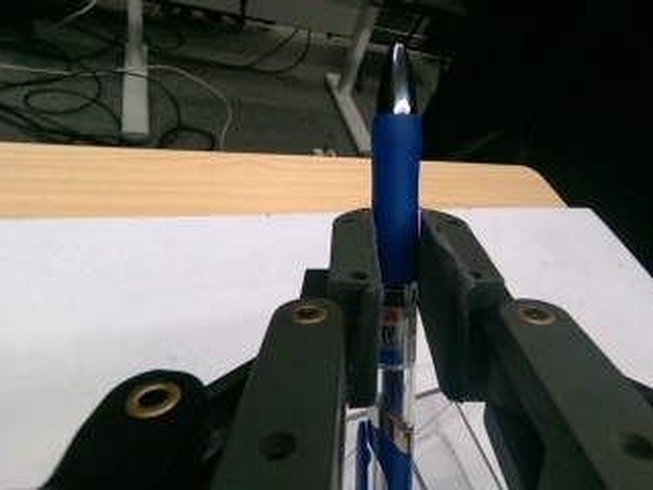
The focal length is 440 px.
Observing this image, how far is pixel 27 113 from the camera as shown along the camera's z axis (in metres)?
1.232

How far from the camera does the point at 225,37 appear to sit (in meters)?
1.813

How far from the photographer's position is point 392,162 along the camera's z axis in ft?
0.321

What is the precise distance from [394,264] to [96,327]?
0.217 metres

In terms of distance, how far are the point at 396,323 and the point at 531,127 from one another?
1201 millimetres

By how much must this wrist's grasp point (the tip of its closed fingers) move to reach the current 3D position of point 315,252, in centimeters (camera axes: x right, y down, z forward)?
(-2.8, 0.3, 22.7)

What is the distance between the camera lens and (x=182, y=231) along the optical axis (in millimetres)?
317

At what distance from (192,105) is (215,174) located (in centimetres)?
119.5

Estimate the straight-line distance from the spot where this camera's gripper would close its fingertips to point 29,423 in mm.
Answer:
210

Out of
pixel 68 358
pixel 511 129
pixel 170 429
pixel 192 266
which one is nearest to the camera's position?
pixel 170 429

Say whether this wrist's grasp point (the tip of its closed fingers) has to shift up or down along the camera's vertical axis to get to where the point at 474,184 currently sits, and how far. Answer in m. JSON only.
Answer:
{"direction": "up", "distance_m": 0.071}

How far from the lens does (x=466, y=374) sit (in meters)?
0.080

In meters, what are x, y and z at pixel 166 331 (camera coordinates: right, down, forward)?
(-0.093, 0.051, 0.268)

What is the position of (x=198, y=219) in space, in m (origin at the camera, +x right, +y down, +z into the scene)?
(-0.091, -0.018, 0.328)

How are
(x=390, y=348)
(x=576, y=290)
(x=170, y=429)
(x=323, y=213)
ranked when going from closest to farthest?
(x=170, y=429), (x=390, y=348), (x=323, y=213), (x=576, y=290)

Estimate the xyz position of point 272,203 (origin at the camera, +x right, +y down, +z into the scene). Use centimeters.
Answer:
(-4.6, -3.6, 39.0)

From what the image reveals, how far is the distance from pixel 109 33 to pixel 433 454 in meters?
1.746

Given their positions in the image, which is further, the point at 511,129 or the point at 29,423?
the point at 511,129

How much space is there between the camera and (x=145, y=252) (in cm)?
29.9

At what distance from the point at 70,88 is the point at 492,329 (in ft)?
5.076

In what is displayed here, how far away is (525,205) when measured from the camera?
1.635ft

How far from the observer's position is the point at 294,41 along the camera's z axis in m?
1.979

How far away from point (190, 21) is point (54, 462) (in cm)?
193.1

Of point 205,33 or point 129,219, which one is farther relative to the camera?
point 205,33

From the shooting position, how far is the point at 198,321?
0.907 feet

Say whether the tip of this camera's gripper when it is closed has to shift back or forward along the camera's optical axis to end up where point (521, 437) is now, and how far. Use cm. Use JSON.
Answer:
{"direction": "back", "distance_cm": 4.3}

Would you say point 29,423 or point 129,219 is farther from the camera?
point 129,219
